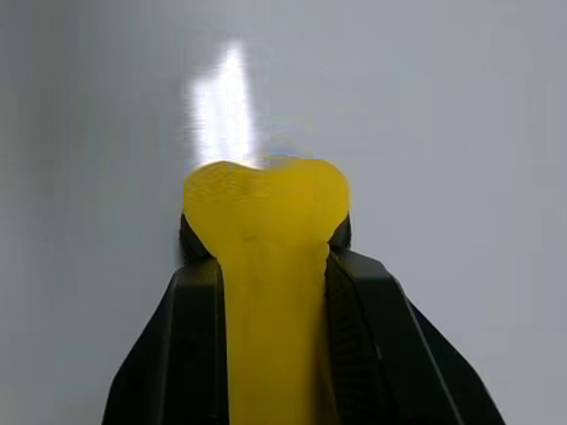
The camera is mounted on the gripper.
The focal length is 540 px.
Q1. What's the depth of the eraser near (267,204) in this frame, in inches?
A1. 4.1 in

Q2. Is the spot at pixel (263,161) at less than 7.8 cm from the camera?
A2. no

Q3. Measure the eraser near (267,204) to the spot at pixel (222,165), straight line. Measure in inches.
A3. 0.5 in

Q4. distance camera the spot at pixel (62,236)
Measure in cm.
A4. 11.4 cm

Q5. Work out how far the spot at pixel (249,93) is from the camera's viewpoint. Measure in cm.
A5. 13.3 cm

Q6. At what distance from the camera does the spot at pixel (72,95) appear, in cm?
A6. 12.3 cm

